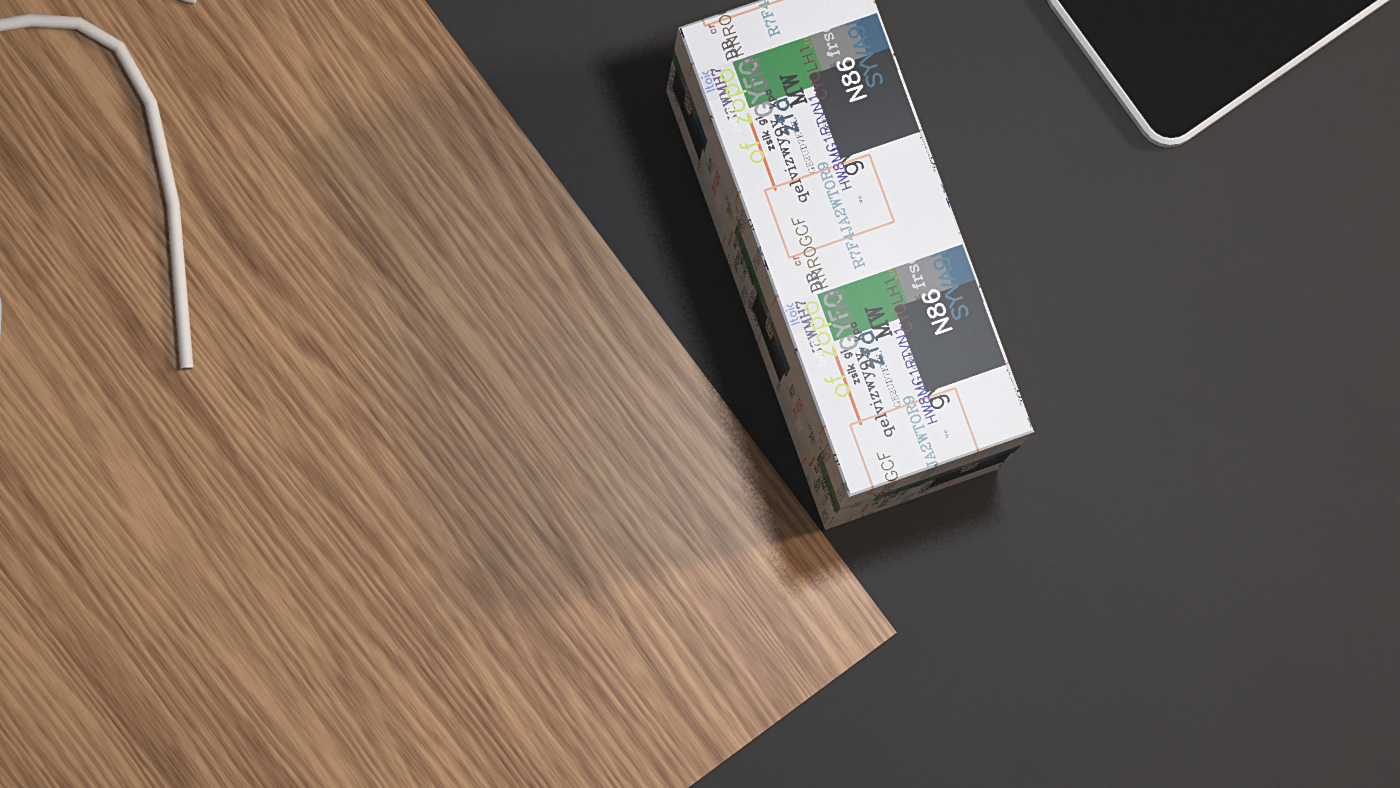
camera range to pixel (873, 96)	4.3 feet
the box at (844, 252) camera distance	4.3 feet
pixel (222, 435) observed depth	4.5 feet
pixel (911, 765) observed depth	4.5 feet
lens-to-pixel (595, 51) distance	4.6 feet
